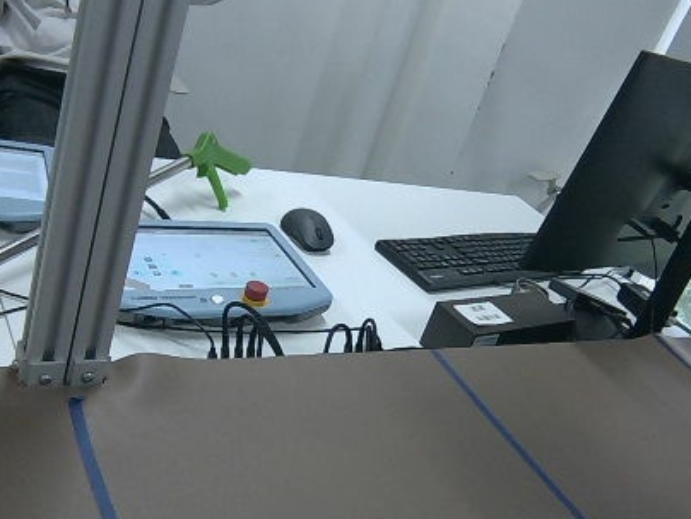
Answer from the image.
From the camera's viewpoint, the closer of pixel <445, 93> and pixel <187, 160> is pixel <187, 160>.
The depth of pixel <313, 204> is 1.40 m.
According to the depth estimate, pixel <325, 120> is 2.86 m from the camera.
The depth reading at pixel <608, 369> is 0.98 m.
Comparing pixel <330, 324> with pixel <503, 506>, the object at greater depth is pixel <330, 324>.
